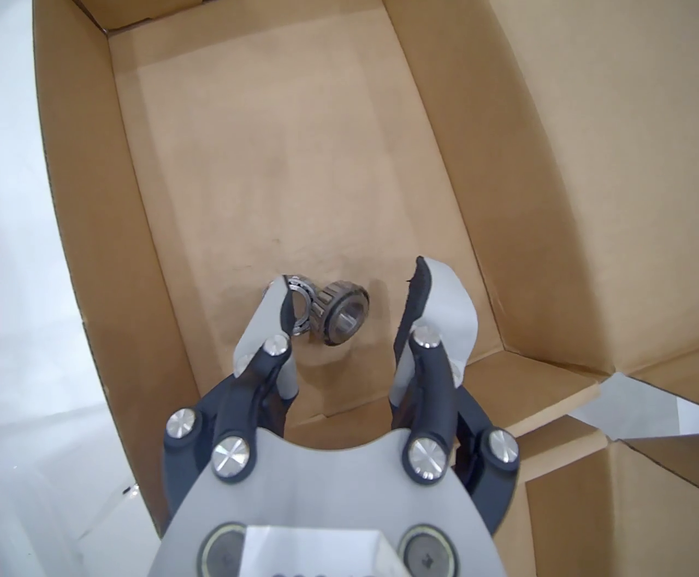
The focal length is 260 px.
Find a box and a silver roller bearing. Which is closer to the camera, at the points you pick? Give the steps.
Box: at (221, 147), depth ≈ 16.5 cm
Silver roller bearing: at (341, 307), depth ≈ 13.7 cm
Depths: 13.7 < 16.5
Answer: silver roller bearing
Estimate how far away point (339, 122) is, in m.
0.170
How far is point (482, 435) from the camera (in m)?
0.066
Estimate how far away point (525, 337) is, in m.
0.150
